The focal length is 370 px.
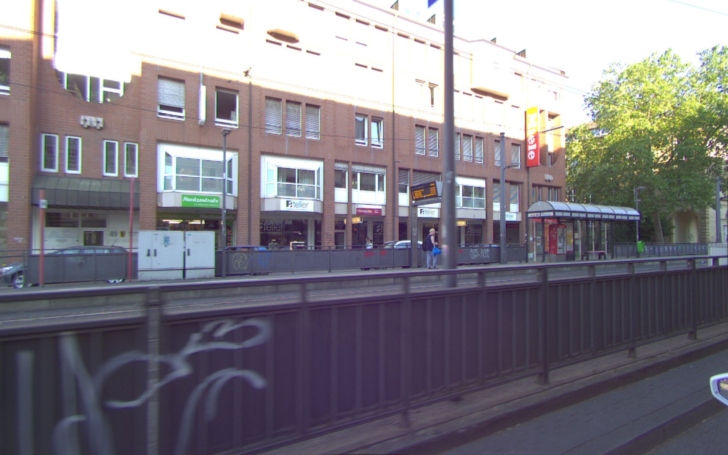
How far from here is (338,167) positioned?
24408 mm

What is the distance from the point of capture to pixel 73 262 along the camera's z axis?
1008 cm

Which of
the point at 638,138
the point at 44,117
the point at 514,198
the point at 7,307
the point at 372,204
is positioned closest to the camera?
the point at 7,307

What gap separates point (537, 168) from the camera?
3452 centimetres

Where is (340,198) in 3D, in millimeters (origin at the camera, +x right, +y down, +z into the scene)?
(-1755, -2015, 24571)

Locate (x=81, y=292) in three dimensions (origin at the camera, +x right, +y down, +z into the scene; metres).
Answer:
(-6.42, 1.34, 8.39)

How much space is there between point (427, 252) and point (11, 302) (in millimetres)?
12302

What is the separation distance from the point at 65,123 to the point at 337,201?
14.5 metres

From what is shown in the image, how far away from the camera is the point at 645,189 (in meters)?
40.4

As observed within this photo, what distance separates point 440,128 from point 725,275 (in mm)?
5233

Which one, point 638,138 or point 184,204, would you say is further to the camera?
point 638,138

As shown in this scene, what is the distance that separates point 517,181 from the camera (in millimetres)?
33480

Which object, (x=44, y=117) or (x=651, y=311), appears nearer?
(x=651, y=311)

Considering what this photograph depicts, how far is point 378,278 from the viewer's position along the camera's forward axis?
12.3 m

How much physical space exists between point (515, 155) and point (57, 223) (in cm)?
3442

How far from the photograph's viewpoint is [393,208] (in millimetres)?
26293

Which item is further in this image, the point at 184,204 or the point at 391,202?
the point at 391,202

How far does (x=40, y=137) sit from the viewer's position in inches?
694

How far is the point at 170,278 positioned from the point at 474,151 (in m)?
26.0

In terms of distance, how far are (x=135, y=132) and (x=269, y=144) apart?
267 inches

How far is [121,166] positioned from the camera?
1916 cm

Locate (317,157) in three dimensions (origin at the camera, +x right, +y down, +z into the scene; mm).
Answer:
(-3151, -4443, 23774)

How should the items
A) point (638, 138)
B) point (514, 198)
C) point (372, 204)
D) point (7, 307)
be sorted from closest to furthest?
point (7, 307) → point (372, 204) → point (514, 198) → point (638, 138)
